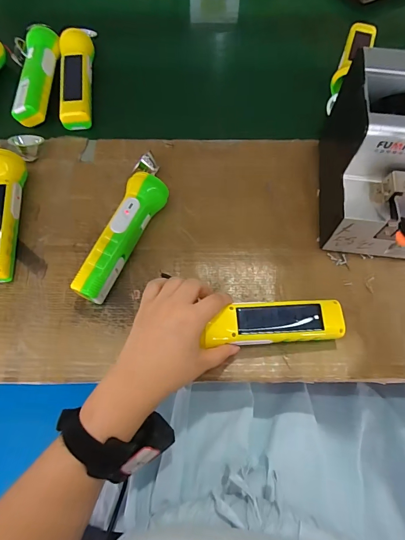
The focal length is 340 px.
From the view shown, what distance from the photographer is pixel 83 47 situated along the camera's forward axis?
0.52 meters

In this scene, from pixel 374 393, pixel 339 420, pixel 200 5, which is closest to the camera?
pixel 339 420

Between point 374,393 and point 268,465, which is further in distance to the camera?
point 374,393

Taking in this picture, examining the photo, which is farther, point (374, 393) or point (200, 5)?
point (200, 5)

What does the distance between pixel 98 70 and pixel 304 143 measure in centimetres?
62.6

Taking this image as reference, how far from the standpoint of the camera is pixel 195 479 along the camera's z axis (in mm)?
368

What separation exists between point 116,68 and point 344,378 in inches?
34.92

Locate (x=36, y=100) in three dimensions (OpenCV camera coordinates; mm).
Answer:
(-243, -247, 494)

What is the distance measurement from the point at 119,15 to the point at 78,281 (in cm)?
74.0

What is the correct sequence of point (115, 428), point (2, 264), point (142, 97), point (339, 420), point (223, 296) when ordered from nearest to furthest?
point (115, 428)
point (223, 296)
point (2, 264)
point (339, 420)
point (142, 97)

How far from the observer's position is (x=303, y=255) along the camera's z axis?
427mm

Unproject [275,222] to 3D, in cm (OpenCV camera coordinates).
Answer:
(9.6, -6.3, 44.7)

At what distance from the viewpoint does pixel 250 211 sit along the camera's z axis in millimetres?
457

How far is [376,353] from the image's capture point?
38.0cm

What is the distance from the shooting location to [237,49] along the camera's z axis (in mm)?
879

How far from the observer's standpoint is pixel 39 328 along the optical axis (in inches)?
15.43

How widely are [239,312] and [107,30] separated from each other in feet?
2.64

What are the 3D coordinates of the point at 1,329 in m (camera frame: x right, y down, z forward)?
(-0.227, 0.068, 0.383)

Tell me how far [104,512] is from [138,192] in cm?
37.7

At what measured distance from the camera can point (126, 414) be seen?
0.946ft

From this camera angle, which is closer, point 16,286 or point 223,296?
point 223,296

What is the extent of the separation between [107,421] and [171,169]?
332 millimetres

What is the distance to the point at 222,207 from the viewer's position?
459mm
